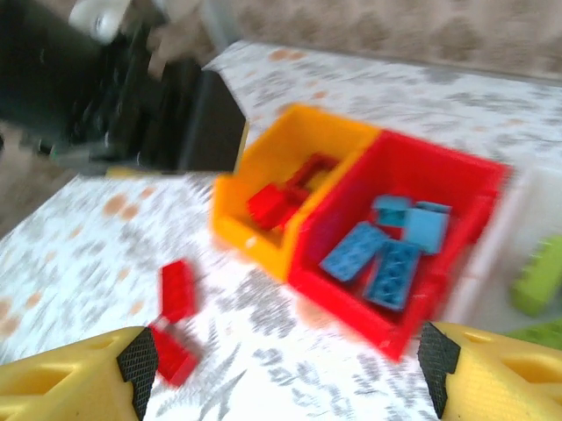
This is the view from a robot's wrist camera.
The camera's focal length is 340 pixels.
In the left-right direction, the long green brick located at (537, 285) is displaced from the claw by 196 mm right.
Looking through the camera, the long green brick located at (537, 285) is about 261 mm away.
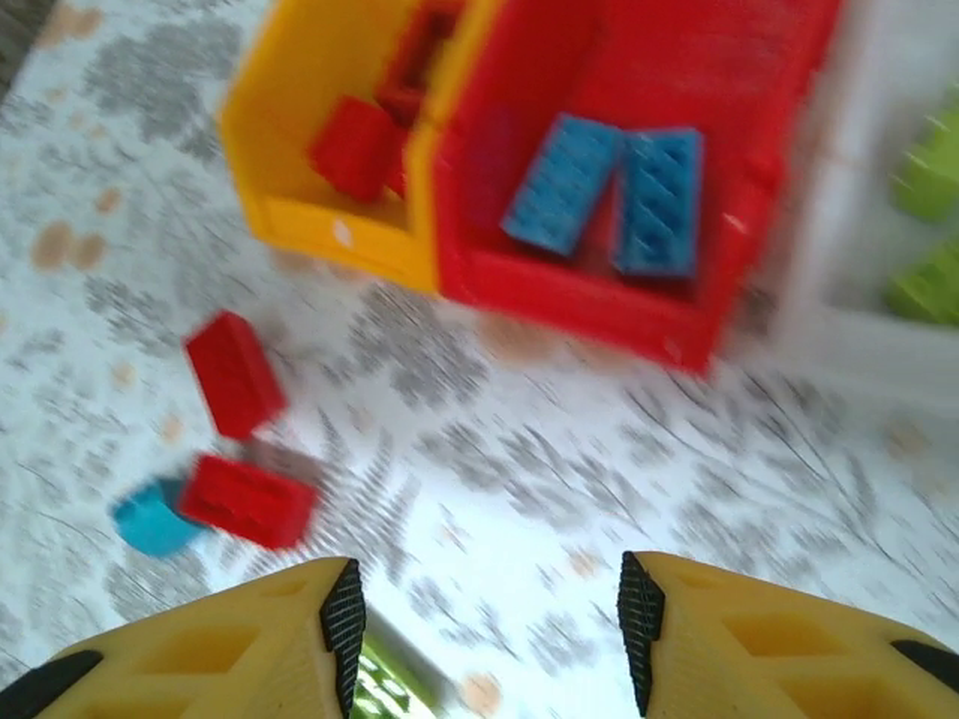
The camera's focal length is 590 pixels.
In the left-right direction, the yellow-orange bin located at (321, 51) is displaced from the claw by 82 mm left.
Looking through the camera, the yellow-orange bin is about 296 mm away.
